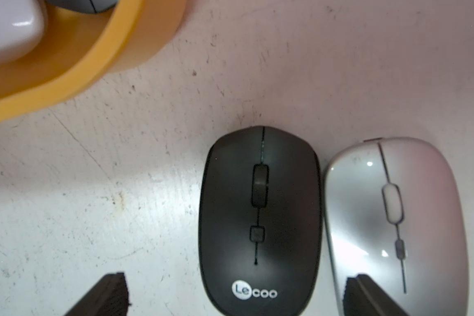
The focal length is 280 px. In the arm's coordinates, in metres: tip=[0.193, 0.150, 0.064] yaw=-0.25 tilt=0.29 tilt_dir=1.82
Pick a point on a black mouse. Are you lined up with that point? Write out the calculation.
Black mouse: pixel (259, 220)
Going straight down, the gripper lands at: (253, 238)
Error right in the picture ≈ 0.002 m
Error up in the picture ≈ 0.007 m
Picture right, in the arm's axes = (cos(yaw), sin(yaw)) = (cos(-0.25), sin(-0.25)) = (0.969, -0.247)
Picture up, in the arm's axes = (-sin(yaw), cos(yaw)) = (0.247, 0.969)
Move = error right · picture right + error up · picture up = 0.002 · (0.969, -0.247) + 0.007 · (0.247, 0.969) = (0.004, 0.006) m
New position = tip + move = (0.193, 0.150) + (0.004, 0.006) = (0.197, 0.156) m
Distance to move = √(0.004² + 0.006²) = 0.007 m
Lined up (within 0.02 m)? 0.007 < 0.02, so yes
